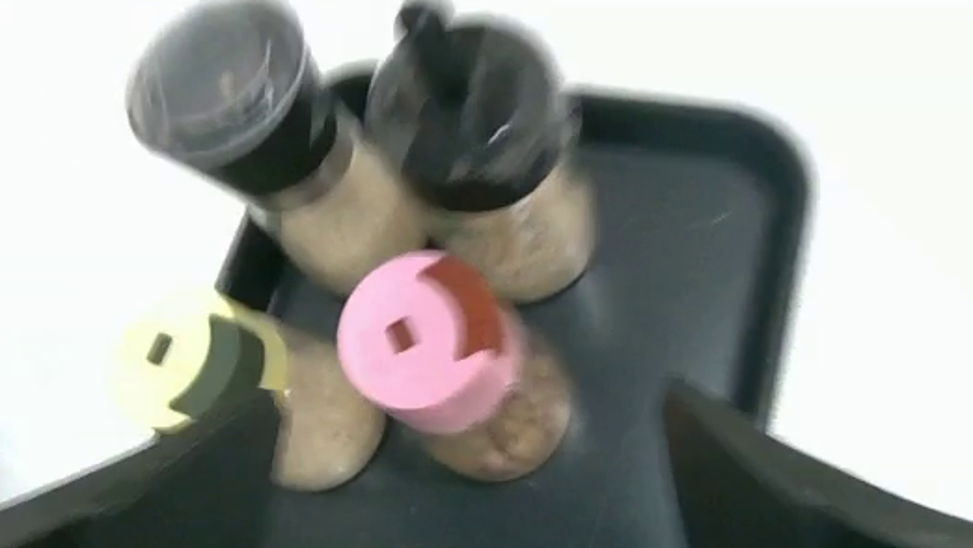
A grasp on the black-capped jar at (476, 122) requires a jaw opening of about 5.6 cm.
